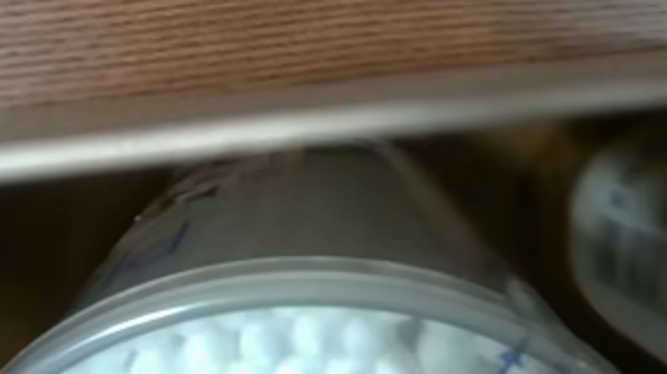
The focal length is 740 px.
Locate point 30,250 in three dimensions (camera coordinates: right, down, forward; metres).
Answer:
(-0.066, 0.014, 0.159)

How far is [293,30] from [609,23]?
76 mm

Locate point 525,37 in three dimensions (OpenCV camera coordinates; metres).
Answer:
(0.045, -0.035, 0.175)

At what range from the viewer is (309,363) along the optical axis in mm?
64

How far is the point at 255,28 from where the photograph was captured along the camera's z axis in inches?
6.52

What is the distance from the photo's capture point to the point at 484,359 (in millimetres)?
64

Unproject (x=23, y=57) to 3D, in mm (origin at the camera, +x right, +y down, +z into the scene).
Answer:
(-67, -28, 158)

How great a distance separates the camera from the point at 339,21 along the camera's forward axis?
0.17 meters

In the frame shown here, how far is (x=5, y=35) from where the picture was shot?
0.515 feet

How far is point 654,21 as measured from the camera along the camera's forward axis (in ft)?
0.59

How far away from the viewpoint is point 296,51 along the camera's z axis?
0.17 m

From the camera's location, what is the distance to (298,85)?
0.17 metres

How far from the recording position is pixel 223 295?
0.210ft
